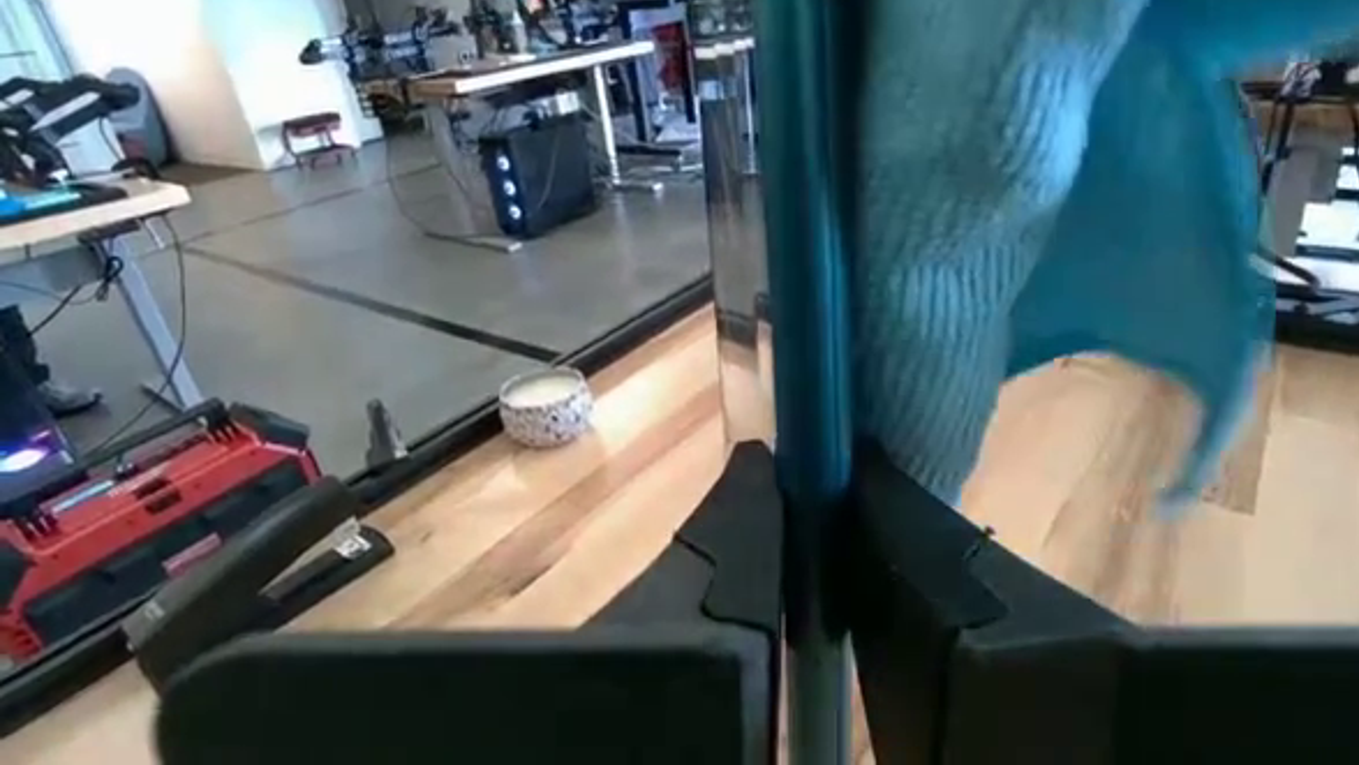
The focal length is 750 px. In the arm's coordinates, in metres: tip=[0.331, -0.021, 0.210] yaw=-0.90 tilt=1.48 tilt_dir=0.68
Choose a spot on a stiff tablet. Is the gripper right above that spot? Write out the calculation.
Stiff tablet: at (803, 211)
Going straight down, the gripper lands at: (814, 486)
Error right in the picture ≈ -0.002 m
Error up in the picture ≈ -0.009 m (as if seen from straight overhead; perspective puts the point's pixel above the landing spot)
Picture right, in the arm's axes = (cos(yaw), sin(yaw)) = (cos(-0.90), sin(-0.90)) = (0.622, -0.783)
Picture up, in the arm's axes = (-sin(yaw), cos(yaw)) = (0.783, 0.622)
Move = error right · picture right + error up · picture up = -0.002 · (0.622, -0.783) + (-0.009) · (0.783, 0.622) = (-0.008, -0.004) m
Target = tip + move = (0.331, -0.021) + (-0.008, -0.004) = (0.323, -0.025) m
Length of the move = √((-0.008)² + (-0.004)²) = 0.009 m
Lined up (within 0.02 m)? 0.009 < 0.02, so yes
